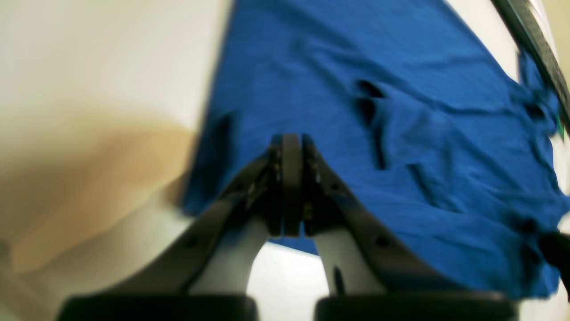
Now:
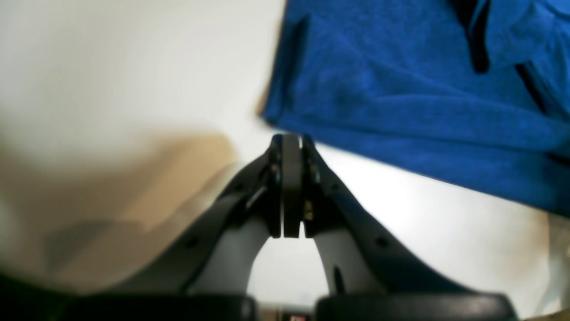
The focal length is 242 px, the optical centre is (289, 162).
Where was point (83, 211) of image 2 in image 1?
out of view
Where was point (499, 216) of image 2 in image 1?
hidden
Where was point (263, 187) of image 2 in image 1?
on the gripper
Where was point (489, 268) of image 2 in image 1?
out of view
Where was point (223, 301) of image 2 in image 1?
on the gripper
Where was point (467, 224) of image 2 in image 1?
hidden
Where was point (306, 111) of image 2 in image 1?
hidden
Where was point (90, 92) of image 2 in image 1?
out of view
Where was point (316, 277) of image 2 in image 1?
out of view
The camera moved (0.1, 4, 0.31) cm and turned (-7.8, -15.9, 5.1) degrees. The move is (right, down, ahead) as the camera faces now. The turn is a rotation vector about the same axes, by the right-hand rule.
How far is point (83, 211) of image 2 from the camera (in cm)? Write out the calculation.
Match in image 1: out of view, so can't triangulate
Estimated depth ≈ 13.9 cm
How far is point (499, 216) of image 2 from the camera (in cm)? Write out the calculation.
Match in image 1: hidden, so can't triangulate
Estimated depth ≈ 19.4 cm
